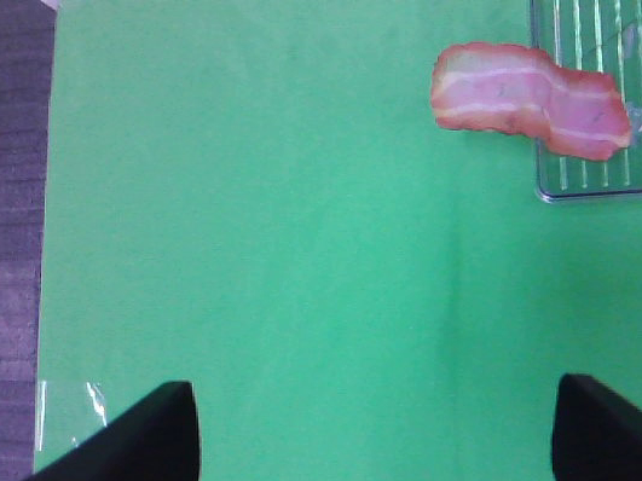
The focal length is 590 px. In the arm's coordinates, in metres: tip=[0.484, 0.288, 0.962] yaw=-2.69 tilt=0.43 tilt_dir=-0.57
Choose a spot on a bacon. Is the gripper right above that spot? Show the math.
Bacon: pixel (509, 90)
Spot straight below the gripper: (458, 320)
Offset right in the image ≈ 0.027 m
Offset up in the image ≈ 0.117 m
Image right, in the arm's axes = (cos(yaw), sin(yaw)) = (cos(-2.69), sin(-2.69)) = (-0.900, -0.436)
Image up, in the arm's axes = (-sin(yaw), cos(yaw)) = (0.436, -0.900)
Move = offset right * image right + offset up * image up = 0.027 * (-0.900, -0.436) + 0.117 * (0.436, -0.900) = (0.027, -0.117) m
Goal = tip + move = (0.484, 0.288) + (0.027, -0.117) = (0.511, 0.171) m
Length of the move = sqrt(0.027^2 + (-0.117)^2) = 0.120 m
Lined up (within 0.02 m)? 0.120 >= 0.02, so no
